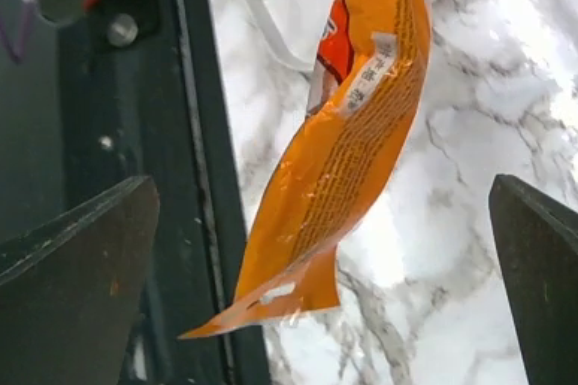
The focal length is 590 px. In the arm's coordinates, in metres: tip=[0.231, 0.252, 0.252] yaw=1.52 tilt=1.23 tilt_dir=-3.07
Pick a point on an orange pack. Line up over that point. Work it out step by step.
Orange pack: at (335, 169)
Going straight down, the gripper lands at: (461, 263)
Offset right in the picture ≈ -0.005 m
Offset up in the picture ≈ 0.012 m
Picture right, in the arm's axes = (cos(yaw), sin(yaw)) = (cos(1.52), sin(1.52)) = (0.051, 0.999)
Picture up, in the arm's axes = (-sin(yaw), cos(yaw)) = (-0.999, 0.051)
Move = offset right × picture right + offset up × picture up = -0.005 × (0.051, 0.999) + 0.012 × (-0.999, 0.051) = (-0.012, -0.004) m
New position = tip + move = (0.231, 0.252) + (-0.012, -0.004) = (0.219, 0.248) m
Length of the move = √((-0.012)² + (-0.004)²) = 0.013 m
Lined up before the move (within 0.02 m)? 0.013 < 0.02, so yes
